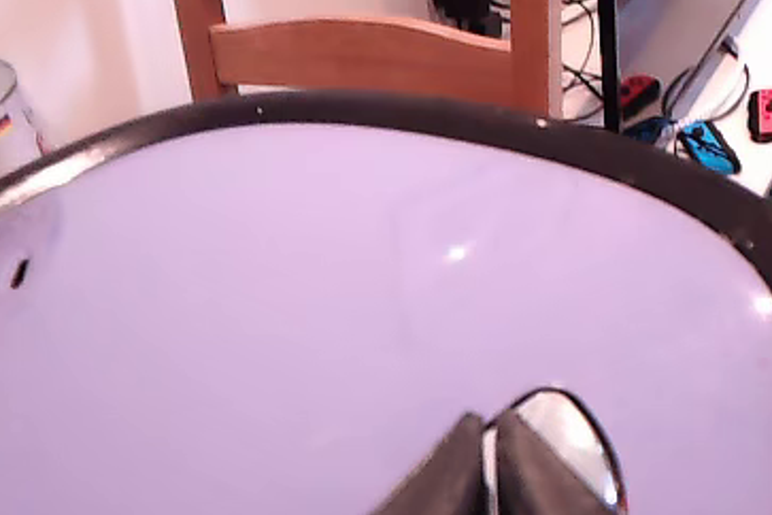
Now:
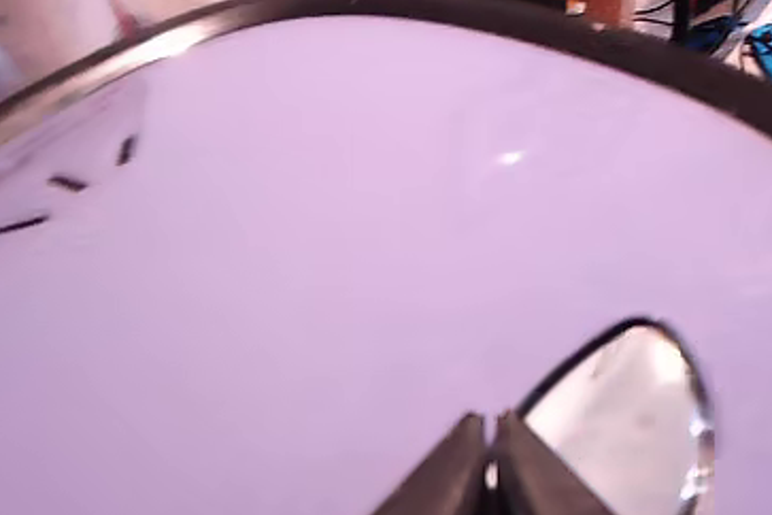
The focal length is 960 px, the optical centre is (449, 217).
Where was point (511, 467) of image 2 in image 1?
on the gripper
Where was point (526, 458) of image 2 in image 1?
on the gripper
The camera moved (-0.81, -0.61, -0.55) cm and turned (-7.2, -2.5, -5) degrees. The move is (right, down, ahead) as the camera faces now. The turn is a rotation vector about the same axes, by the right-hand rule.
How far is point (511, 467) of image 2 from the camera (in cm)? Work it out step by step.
In image 1: it moves with the camera, so can't triangulate
Depth by eye: about 11.3 cm
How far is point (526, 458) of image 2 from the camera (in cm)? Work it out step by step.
In image 1: it moves with the camera, so can't triangulate
Depth by eye: about 11.5 cm
